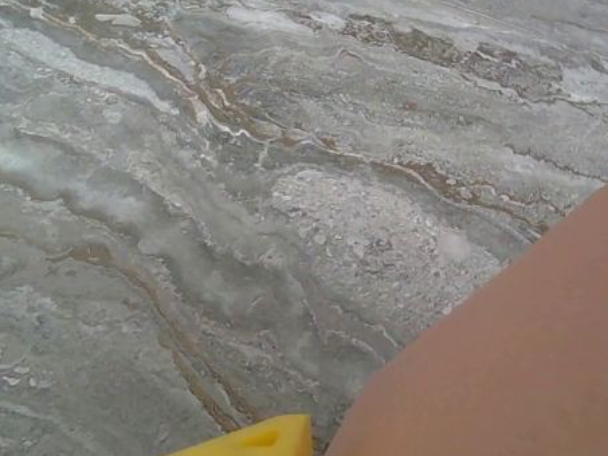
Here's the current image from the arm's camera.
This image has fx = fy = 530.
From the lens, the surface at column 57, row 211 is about 15.5 centimetres away.
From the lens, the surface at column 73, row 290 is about 14.1 centimetres away.
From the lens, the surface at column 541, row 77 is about 26.7 centimetres away.
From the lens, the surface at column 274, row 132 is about 19.6 centimetres away.
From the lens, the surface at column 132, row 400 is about 12.6 centimetres away.
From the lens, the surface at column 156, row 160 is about 17.5 centimetres away.
